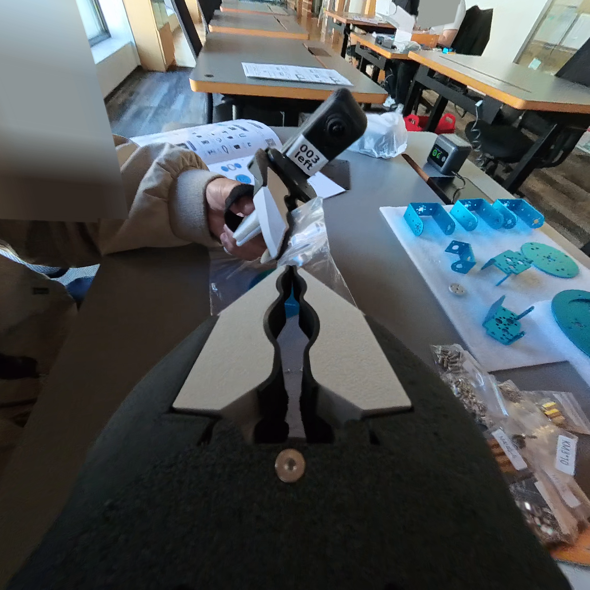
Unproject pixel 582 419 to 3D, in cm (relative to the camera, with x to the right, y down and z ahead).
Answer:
(28.8, 12.5, 24.8)

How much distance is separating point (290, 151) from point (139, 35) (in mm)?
5079

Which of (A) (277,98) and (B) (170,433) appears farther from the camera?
(A) (277,98)

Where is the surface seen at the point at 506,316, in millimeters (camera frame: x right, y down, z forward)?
(269, 28, 315)

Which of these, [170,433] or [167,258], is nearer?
[170,433]

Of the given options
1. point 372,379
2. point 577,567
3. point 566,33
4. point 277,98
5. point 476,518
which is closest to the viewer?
point 476,518

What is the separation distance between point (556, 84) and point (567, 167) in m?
1.98

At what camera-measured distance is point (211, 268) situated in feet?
1.10

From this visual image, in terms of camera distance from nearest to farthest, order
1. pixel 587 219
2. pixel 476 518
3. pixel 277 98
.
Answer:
1. pixel 476 518
2. pixel 277 98
3. pixel 587 219

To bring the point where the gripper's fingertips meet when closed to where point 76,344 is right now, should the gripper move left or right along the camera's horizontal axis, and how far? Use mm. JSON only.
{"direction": "left", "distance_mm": 226}

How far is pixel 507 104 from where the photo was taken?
1136 millimetres

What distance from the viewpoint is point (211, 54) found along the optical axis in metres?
1.16

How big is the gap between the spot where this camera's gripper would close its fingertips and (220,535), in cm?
12.5

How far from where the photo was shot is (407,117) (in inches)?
95.96

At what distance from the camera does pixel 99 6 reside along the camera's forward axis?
311.1 centimetres

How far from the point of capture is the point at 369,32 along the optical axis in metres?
3.02

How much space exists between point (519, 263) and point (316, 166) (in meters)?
0.32

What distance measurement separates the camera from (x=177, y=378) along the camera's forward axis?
72 millimetres

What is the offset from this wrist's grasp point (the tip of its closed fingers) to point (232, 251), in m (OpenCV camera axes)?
(-0.070, -0.035, 0.130)

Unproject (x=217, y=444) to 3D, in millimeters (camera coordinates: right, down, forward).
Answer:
(-18, 34, 56)

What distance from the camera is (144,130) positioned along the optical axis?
2.42 meters

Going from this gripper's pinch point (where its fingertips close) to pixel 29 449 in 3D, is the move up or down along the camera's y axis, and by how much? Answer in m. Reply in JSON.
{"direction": "down", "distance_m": 0.140}

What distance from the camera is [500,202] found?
1.473ft

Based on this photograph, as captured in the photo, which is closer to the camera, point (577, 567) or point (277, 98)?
point (577, 567)

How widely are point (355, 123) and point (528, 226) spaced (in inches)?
17.12

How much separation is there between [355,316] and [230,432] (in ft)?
0.19

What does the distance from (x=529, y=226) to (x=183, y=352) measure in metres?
0.61
